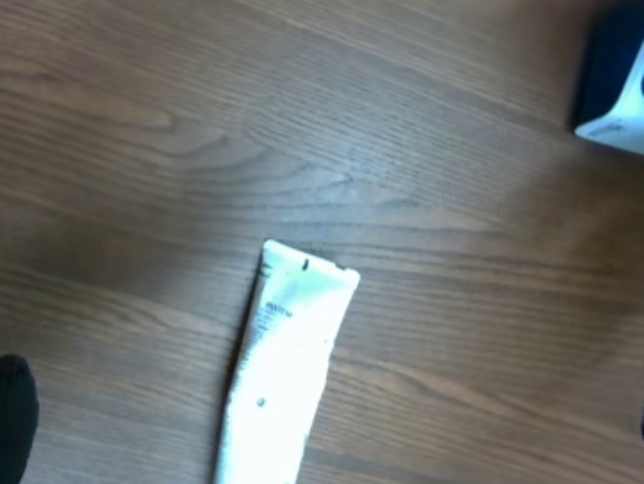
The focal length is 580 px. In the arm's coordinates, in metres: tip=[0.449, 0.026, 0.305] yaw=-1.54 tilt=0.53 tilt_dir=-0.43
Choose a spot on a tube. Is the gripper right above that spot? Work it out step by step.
Tube: pixel (305, 288)
Spot straight below the gripper: (216, 241)
Offset right in the picture ≈ 0.059 m
Offset up in the picture ≈ -0.031 m
Picture right, in the arm's axes = (cos(yaw), sin(yaw)) = (cos(-1.54), sin(-1.54)) = (0.031, -1.000)
Picture up, in the arm's axes = (-sin(yaw), cos(yaw)) = (1.000, 0.031)
Move = offset right × picture right + offset up × picture up = 0.059 × (0.031, -1.000) + (-0.031) × (1.000, 0.031) = (-0.029, -0.060) m
Goal = tip + move = (0.449, 0.026) + (-0.029, -0.060) = (0.420, -0.034) m
Length of the move = √((-0.029)² + (-0.060)²) = 0.067 m
Lined up (within 0.02 m)? 0.067 ≥ 0.02, so no
